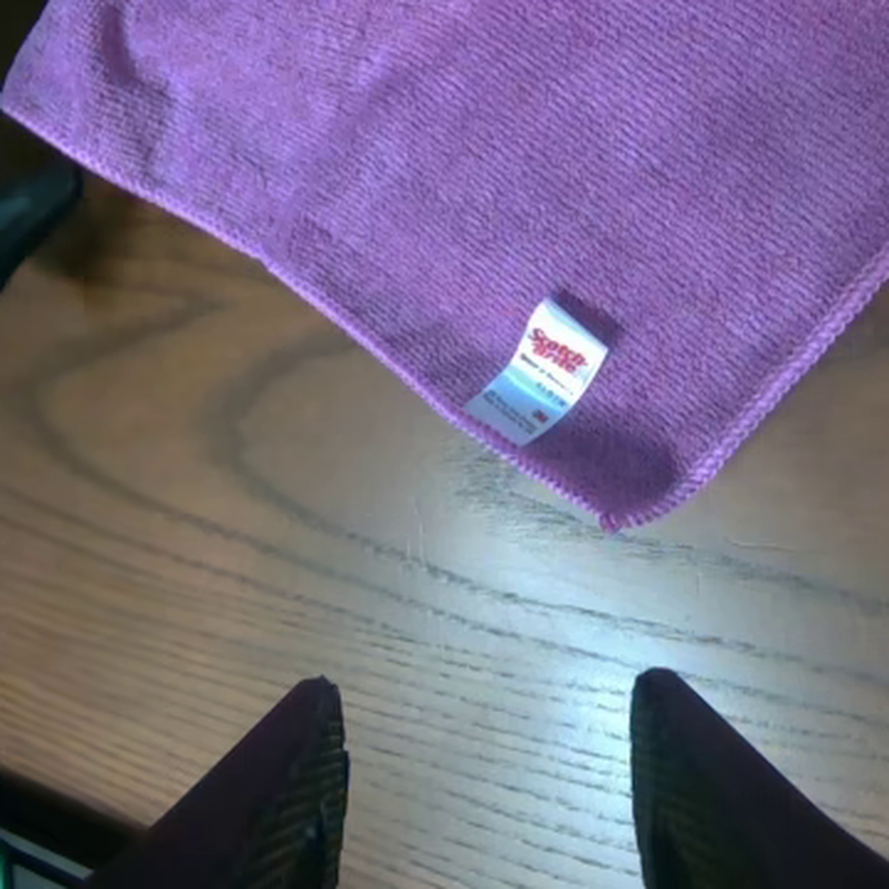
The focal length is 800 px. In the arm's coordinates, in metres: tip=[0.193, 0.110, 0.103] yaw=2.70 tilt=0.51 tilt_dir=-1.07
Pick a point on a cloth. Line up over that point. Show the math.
Cloth: pixel (667, 164)
Spot straight below the gripper: (668, 525)
Offset right in the image: about -0.003 m
Offset up in the image: about 0.087 m
Image right, in the arm's axes = (cos(yaw), sin(yaw)) = (cos(2.70), sin(2.70)) = (-0.904, 0.427)
Image up, in the arm's axes = (-sin(yaw), cos(yaw)) = (-0.427, -0.904)
Move = offset right * image right + offset up * image up = -0.003 * (-0.904, 0.427) + 0.087 * (-0.427, -0.904) = (-0.034, -0.080) m
Goal = tip + move = (0.193, 0.110) + (-0.034, -0.080) = (0.159, 0.030) m
Length of the move = sqrt((-0.034)^2 + (-0.080)^2) = 0.087 m
Lined up before moving (within 0.02 m)? 0.087 >= 0.02, so no
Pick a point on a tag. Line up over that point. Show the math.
Tag: pixel (532, 396)
Spot straight below the gripper: (668, 525)
Offset right in the image: about -0.035 m
Offset up in the image: about 0.032 m
Image right, in the arm's axes = (cos(yaw), sin(yaw)) = (cos(2.70), sin(2.70)) = (-0.904, 0.427)
Image up, in the arm's axes = (-sin(yaw), cos(yaw)) = (-0.427, -0.904)
Move = offset right * image right + offset up * image up = -0.035 * (-0.904, 0.427) + 0.032 * (-0.427, -0.904) = (0.018, -0.044) m
Goal = tip + move = (0.193, 0.110) + (0.018, -0.044) = (0.211, 0.066) m
Length of the move = sqrt(0.018^2 + (-0.044)^2) = 0.048 m
Lined up before moving (within 0.02 m)? 0.048 >= 0.02, so no
